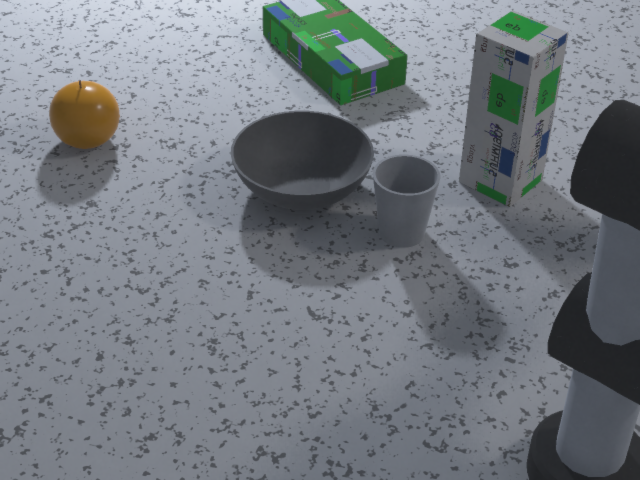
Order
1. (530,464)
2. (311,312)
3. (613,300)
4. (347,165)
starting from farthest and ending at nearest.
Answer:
1. (347,165)
2. (311,312)
3. (530,464)
4. (613,300)

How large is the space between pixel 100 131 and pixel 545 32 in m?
0.520

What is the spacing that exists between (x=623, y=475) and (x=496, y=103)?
0.443 meters

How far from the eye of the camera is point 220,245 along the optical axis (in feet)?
4.073

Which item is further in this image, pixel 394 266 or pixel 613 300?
pixel 394 266

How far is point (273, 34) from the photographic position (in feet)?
5.092

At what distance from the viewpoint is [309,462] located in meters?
1.018

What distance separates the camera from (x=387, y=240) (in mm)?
1244

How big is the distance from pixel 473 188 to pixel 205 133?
33.5 centimetres

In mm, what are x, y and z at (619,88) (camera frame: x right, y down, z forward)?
(391, -198, 1493)

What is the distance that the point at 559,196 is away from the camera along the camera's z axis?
1316mm

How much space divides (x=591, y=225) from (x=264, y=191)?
14.47 inches

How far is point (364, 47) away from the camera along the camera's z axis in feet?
4.834

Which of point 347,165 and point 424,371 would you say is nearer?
point 424,371

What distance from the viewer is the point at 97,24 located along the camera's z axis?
1.598 metres

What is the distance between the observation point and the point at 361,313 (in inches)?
45.82

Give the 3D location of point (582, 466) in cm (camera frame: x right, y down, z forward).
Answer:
(22.1, 19.1, 96.2)

